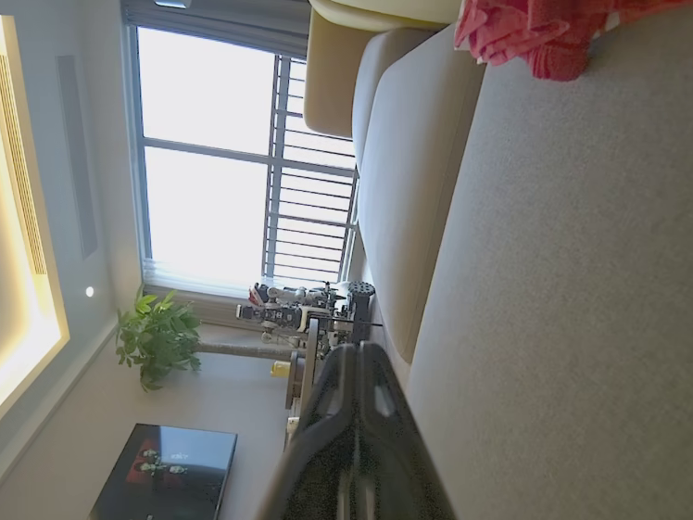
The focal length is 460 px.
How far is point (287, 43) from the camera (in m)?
3.488
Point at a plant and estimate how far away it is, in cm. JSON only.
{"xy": [159, 326], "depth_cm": 380.1}
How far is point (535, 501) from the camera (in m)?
0.233
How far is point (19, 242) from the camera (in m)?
3.152
